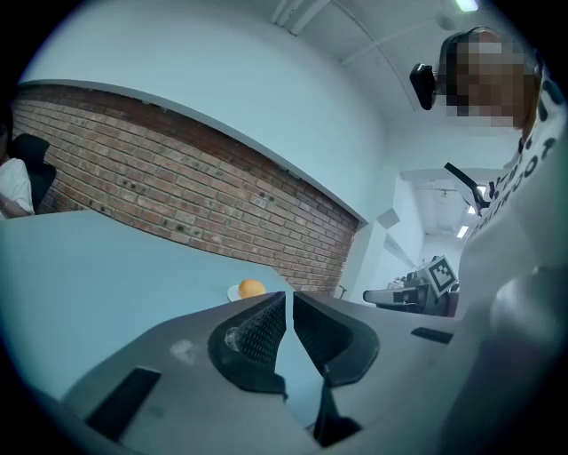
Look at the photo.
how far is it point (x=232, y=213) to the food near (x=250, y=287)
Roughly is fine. approx. 49 cm
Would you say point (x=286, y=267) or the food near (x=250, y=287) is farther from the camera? point (x=286, y=267)
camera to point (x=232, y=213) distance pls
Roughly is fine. approx. 75 cm
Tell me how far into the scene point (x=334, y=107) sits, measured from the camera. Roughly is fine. approx. 86 cm
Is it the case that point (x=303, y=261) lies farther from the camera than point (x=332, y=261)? no
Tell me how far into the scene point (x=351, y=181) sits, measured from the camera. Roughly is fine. approx. 105 cm
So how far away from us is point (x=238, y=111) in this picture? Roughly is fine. approx. 55 cm
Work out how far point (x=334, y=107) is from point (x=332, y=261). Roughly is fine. approx. 140 cm
